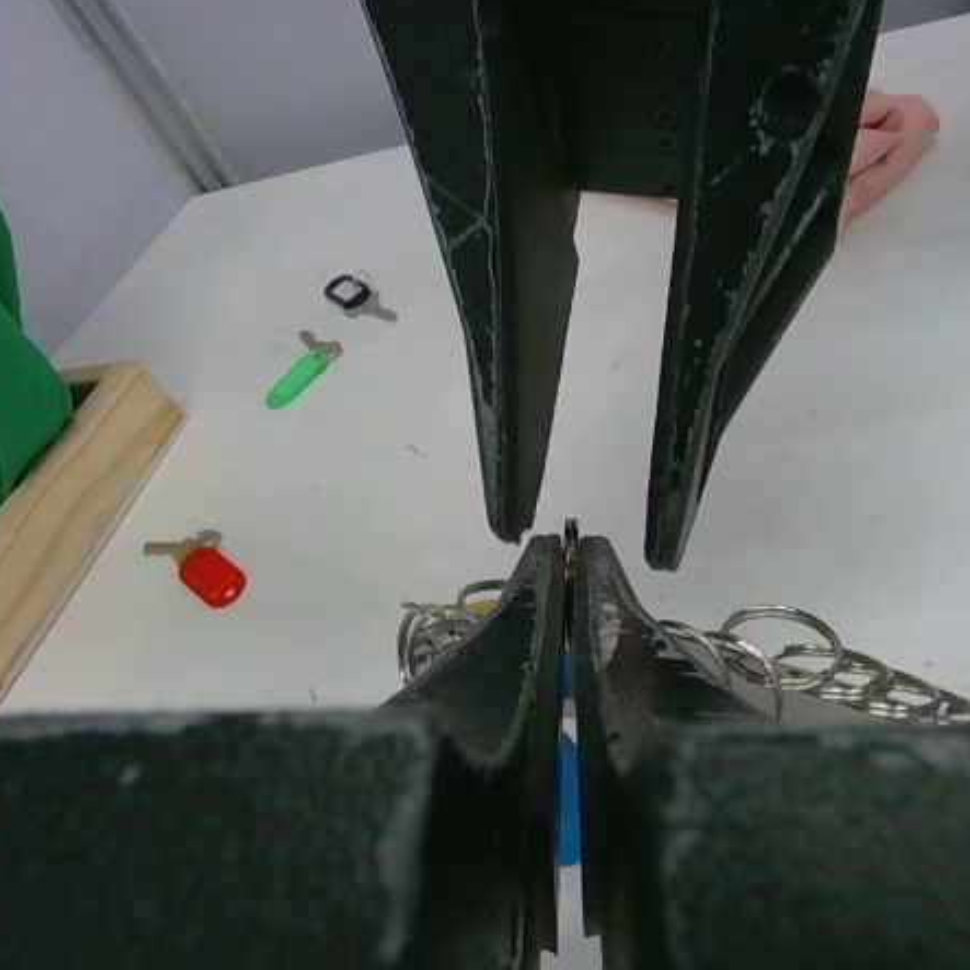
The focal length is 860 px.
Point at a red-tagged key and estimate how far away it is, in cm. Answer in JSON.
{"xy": [209, 574], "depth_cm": 42.2}
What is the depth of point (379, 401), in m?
0.48
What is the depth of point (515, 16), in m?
0.12
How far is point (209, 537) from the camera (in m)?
0.45
